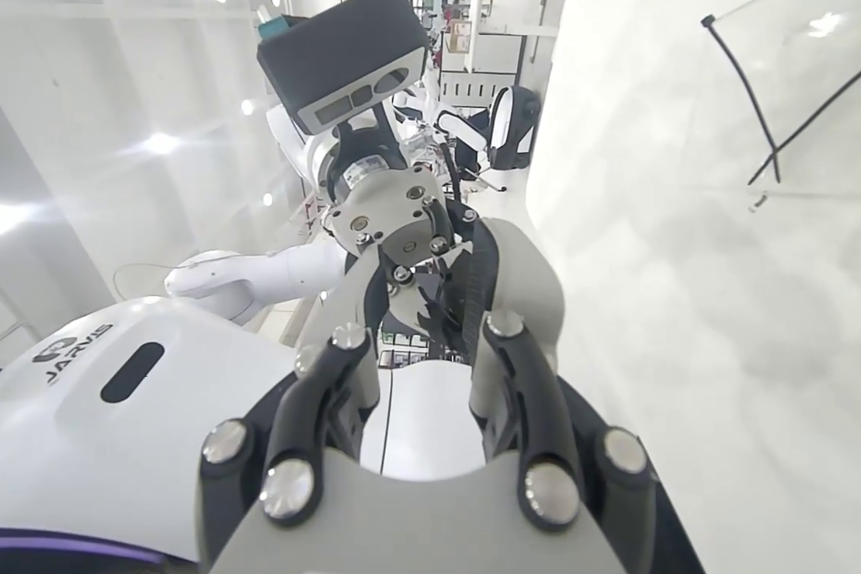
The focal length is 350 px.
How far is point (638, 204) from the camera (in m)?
0.313
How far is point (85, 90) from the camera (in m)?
6.032
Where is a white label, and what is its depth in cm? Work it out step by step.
Location: (359, 169)
Edges: (345, 180), (382, 158)
Size in the image = sqrt((382 - 345)^2 + (180 - 158)^2) = 43 px
Actual size: about 2.9 cm
Depth = focal length * actual size / size in the image = 350 * 2.9 / 43 = 23.6 cm
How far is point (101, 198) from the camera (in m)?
6.617
